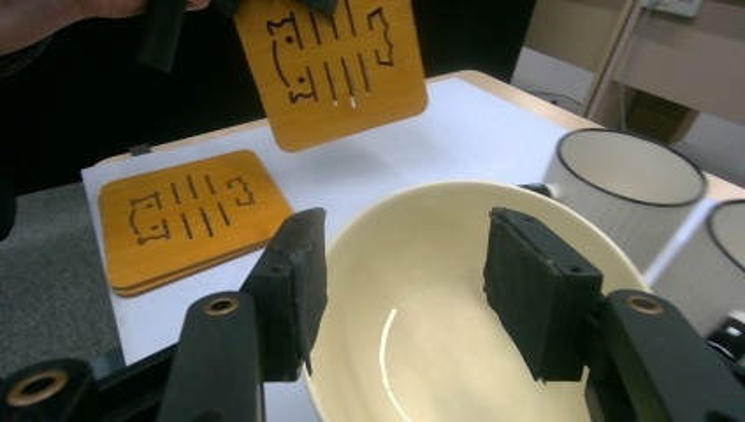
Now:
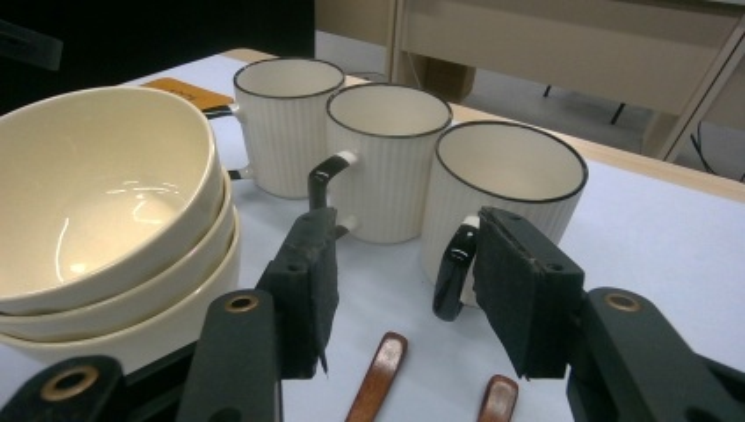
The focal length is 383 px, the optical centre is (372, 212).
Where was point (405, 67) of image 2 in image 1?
[609, 99]
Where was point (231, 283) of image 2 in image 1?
out of view
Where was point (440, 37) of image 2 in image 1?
[671, 73]
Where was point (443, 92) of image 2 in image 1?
[648, 133]
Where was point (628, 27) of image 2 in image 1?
out of view
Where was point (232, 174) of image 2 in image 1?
hidden
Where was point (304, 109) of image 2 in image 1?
[659, 223]
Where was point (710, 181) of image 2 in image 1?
out of view
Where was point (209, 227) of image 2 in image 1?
out of view
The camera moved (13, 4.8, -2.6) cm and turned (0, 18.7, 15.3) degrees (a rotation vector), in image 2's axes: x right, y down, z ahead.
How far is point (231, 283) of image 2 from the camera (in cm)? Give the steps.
Same point in image 1: out of view, so can't triangulate
Depth by eye ≈ 20.4 cm
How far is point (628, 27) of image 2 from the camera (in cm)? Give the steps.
Same point in image 1: out of view, so can't triangulate
Depth by eye ≈ 129.2 cm
